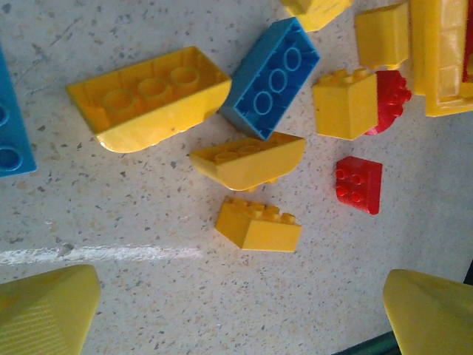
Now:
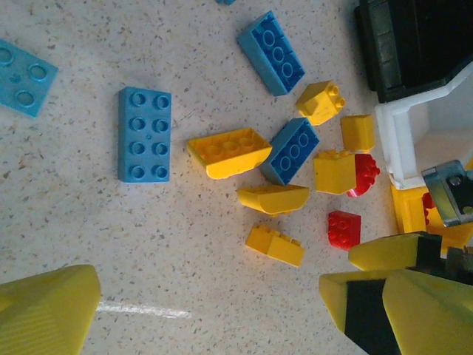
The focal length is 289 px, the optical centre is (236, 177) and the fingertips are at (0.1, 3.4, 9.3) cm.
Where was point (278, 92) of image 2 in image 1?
out of view
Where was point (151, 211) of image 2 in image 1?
[34, 215]
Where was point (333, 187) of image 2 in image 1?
[343, 129]
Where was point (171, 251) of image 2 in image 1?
[90, 263]
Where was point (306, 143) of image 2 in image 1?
[297, 63]
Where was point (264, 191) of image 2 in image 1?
[232, 154]
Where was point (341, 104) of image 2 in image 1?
out of view
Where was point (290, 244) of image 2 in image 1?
[279, 225]
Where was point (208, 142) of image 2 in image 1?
[111, 85]
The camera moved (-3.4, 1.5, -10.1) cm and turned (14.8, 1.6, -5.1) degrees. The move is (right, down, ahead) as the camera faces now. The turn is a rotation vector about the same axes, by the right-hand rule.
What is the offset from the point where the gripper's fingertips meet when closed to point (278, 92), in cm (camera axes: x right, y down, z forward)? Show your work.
Same point in image 1: out of view, so can't triangulate
Depth: about 26.4 cm
Right of the camera = (x - centre x) * depth / focal length = (278 - 236) * 26.4 / 289 = 3.8 cm
Down from the camera = (y - centre y) * depth / focal length = (92 - 177) * 26.4 / 289 = -7.8 cm
From the fingertips = (right, down, depth) - fingertips = (3.8, -7.8, 26.4) - (0.1, 3.4, 9.3) = (3.7, -11.2, 17.1) cm
Between the fingers? no
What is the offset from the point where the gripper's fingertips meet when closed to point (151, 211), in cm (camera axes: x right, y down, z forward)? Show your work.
Same point in image 1: (34, 215)
Lens distortion: small
Without the rotation = (34, 215) rotated by (-14.8, -1.6, 5.1) degrees = (2, 276)
Parallax in x = 2 - 151 = -149 px
Pixels from centre = 2 - 236 = -234 px
Depth = (focal length * move right - pixels from centre * move ahead) / parallax = (289 * (-3.4) - (-234) * (-10.1)) / (-149) = (-982.6 - 2363.4) / (-149) = -3346 / (-149) = 22.5 cm
Right of the camera = (x - centre x) * depth / focal length = (151 - 236) * 22.5 / 289 = -6.6 cm
Down from the camera = (y - centre y) * depth / focal length = (211 - 177) * 22.5 / 289 = 2.6 cm
From the fingertips = (right, down, depth) - fingertips = (-6.6, 2.6, 22.5) - (0.1, 3.4, 9.3) = (-6.7, -0.8, 13.2) cm
Between the fingers? no
